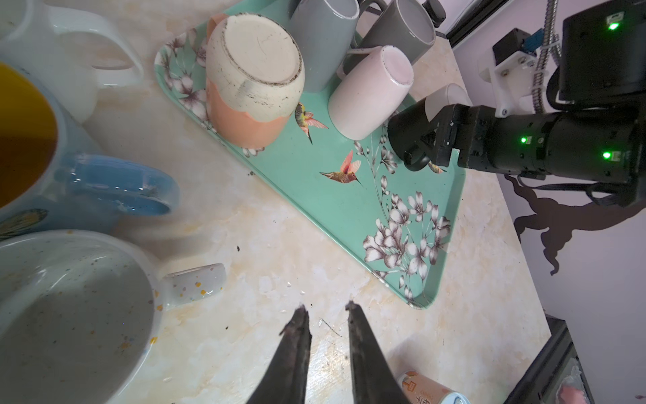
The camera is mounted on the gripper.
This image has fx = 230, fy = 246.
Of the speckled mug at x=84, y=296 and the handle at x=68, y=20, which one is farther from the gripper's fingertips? The handle.
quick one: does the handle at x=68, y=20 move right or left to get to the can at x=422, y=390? Right.
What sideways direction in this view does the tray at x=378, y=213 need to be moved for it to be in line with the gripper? Left.
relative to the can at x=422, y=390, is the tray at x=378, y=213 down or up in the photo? Up.
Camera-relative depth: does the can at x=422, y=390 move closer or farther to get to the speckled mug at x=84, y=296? Closer.
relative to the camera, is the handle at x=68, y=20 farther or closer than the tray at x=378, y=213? Closer.
